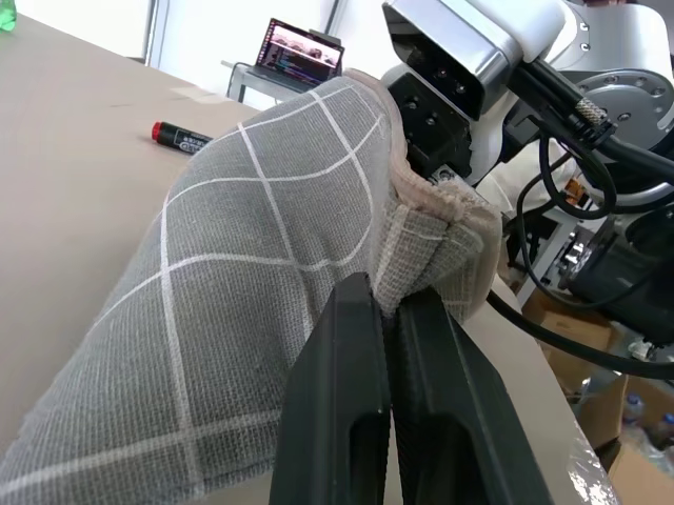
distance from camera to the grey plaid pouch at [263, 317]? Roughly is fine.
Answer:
roughly 10 cm
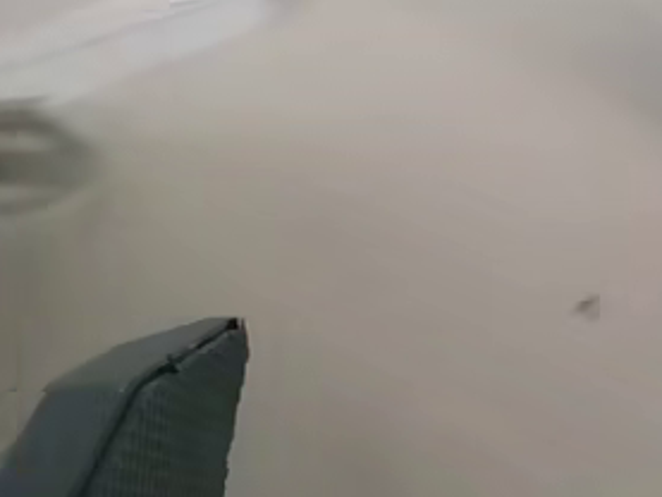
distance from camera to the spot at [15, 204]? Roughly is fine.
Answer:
roughly 27 cm
